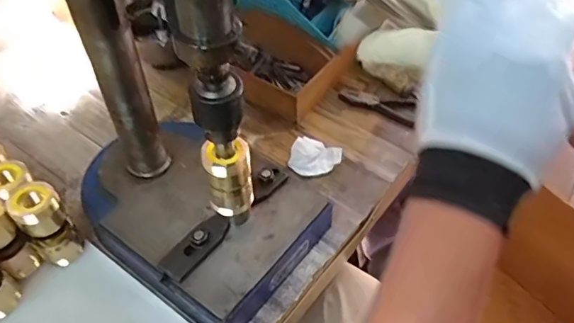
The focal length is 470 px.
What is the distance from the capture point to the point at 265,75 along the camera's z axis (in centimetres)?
67.3

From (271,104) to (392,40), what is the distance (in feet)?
1.047

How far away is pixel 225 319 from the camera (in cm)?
41.2

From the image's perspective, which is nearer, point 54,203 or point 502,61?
point 502,61

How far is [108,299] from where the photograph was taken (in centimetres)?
45.5

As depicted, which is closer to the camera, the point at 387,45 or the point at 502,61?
the point at 502,61

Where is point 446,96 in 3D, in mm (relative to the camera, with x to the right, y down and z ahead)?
(98, -40, 286)

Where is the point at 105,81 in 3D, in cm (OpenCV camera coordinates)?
(-15.8, -6.9, 42.6)

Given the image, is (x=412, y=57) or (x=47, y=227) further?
(x=47, y=227)

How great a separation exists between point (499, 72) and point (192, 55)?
0.195 meters

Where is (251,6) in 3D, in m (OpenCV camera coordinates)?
(-0.049, -0.218, 0.680)

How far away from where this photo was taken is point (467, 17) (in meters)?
0.294

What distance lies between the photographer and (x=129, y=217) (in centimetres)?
48.4

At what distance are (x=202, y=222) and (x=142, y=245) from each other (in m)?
0.061

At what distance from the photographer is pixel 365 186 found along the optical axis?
1.899 ft

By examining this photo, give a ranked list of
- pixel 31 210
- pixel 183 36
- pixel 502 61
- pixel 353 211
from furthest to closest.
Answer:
pixel 353 211, pixel 31 210, pixel 183 36, pixel 502 61

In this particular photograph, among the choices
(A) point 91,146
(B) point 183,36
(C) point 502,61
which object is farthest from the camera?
(A) point 91,146

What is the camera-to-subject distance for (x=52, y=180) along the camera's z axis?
0.581 m

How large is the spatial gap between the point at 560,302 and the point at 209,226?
0.766 meters

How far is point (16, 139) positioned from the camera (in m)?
0.625

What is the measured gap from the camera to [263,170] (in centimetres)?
50.3

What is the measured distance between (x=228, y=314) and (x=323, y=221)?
0.463 feet

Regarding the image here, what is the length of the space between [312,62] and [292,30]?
2.03 inches
